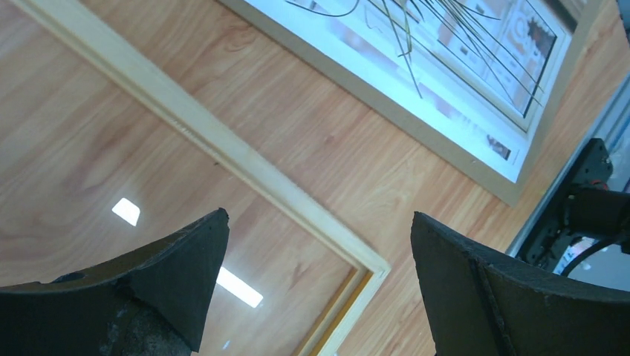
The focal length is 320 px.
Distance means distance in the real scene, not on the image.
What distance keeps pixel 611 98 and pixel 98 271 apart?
0.58 meters

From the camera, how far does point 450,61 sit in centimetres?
29.4

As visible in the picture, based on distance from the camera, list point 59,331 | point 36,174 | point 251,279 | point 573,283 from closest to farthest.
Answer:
point 59,331, point 573,283, point 36,174, point 251,279

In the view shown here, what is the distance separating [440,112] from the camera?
0.30 metres

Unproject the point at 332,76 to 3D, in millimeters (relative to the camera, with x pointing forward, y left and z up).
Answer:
(245, -9, 80)

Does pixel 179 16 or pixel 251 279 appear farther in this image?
pixel 251 279

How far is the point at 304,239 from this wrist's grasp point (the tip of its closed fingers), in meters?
0.11

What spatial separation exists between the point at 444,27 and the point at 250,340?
1.024 ft

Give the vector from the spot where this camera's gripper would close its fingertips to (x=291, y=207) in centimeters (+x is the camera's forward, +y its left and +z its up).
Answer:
(8.6, 2.0, -0.2)

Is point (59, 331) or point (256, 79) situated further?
point (256, 79)

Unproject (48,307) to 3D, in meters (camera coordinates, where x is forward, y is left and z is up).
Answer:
(0.051, 0.044, -0.020)

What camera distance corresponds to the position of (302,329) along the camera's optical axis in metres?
0.27

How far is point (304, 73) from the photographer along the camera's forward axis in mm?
237

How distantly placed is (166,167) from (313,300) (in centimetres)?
15.7

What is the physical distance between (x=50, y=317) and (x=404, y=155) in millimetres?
271

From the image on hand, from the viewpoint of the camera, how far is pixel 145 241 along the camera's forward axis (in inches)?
8.15

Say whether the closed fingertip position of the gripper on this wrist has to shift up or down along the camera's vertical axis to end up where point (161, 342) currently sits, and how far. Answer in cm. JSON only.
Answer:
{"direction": "down", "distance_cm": 2.7}

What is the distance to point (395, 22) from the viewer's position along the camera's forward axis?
0.26 m

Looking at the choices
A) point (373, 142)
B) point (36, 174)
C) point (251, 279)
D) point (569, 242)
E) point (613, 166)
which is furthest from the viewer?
point (613, 166)

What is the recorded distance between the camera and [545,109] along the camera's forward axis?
1.199ft

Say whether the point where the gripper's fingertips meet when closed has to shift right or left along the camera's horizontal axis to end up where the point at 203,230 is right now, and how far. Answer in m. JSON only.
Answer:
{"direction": "left", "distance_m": 0.042}

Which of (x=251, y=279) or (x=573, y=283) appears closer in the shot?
(x=573, y=283)

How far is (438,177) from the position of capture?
0.31 meters

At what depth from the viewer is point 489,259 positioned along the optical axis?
3.57 inches

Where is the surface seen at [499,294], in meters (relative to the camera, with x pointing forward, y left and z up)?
(0.077, -0.043, -0.028)

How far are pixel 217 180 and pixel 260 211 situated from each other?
0.04 m

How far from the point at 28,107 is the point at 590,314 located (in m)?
0.24
